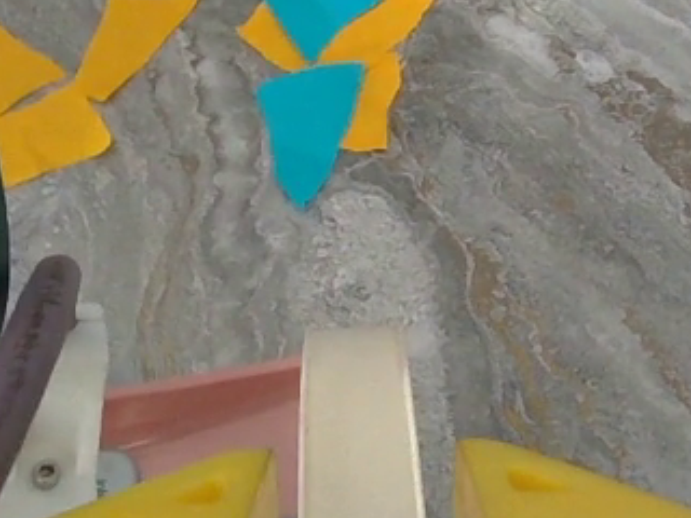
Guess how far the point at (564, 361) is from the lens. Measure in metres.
Approximately 0.279 metres.

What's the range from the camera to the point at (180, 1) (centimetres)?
Maybe 36.2 centimetres.

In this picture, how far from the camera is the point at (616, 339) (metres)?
0.281 metres, roughly.

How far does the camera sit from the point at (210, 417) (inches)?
Estimated at 11.0 inches.

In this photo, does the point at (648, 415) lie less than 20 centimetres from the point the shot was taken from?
No.

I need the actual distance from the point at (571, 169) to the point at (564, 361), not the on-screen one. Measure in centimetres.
About 7.4 centimetres apart.

